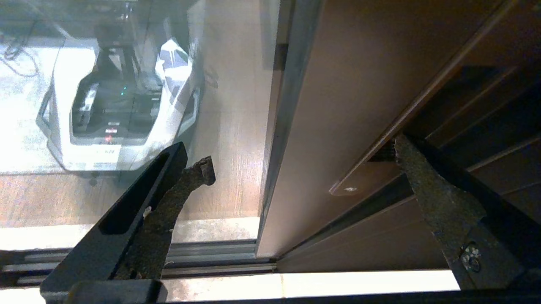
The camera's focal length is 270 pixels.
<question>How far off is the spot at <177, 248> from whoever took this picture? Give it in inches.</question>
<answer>Close to 40.4 inches.</answer>
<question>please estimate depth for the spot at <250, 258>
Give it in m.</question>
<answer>Around 1.024 metres.</answer>
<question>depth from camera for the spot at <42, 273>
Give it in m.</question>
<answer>About 0.975 metres.</answer>
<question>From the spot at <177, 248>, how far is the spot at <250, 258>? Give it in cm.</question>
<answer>Looks like 27.4 centimetres.</answer>
